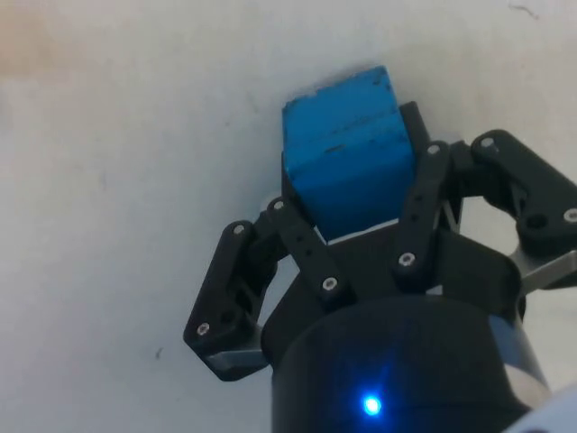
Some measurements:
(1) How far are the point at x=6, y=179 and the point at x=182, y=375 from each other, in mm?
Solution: 217 mm
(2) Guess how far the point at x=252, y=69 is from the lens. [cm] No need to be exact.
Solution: 26 cm
